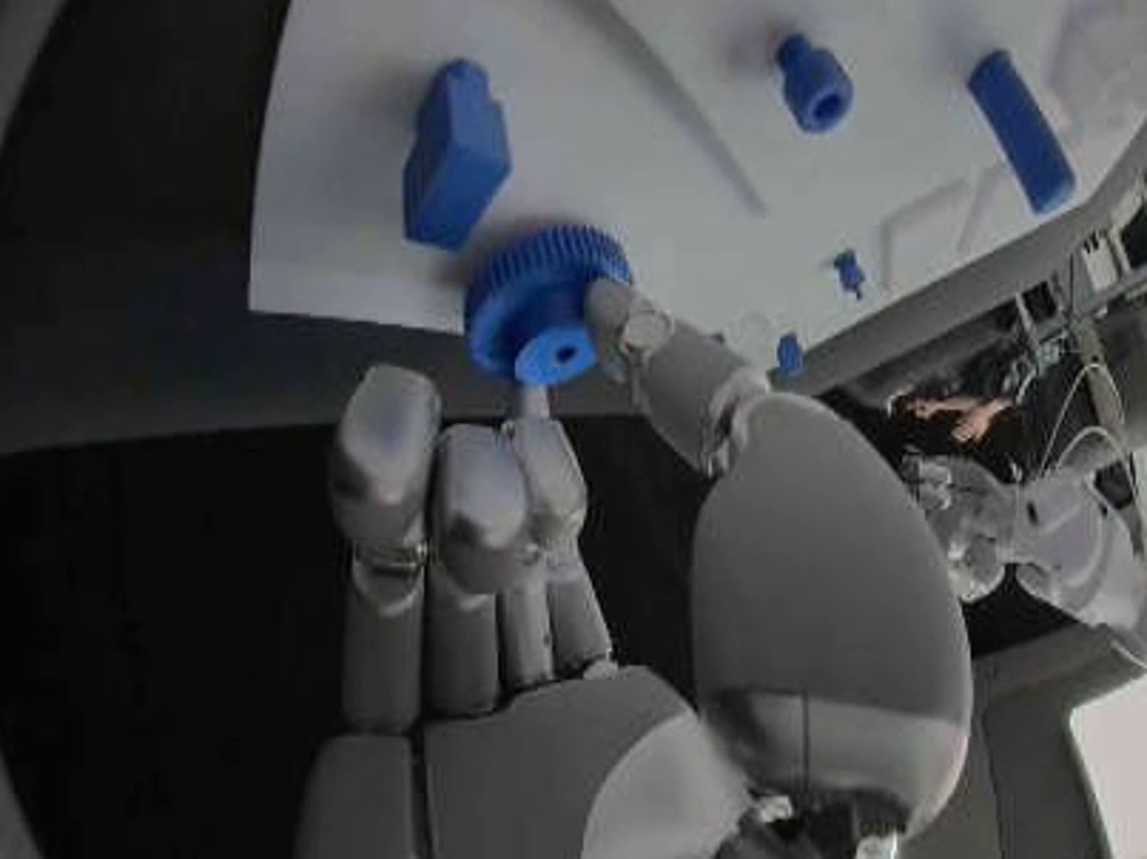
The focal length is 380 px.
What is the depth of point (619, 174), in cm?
10.2
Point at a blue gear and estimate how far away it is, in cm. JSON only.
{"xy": [522, 317], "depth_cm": 12.0}
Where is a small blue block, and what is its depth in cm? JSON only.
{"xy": [459, 160], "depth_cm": 5.3}
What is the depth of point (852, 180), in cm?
12.4
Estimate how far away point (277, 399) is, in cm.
14.2
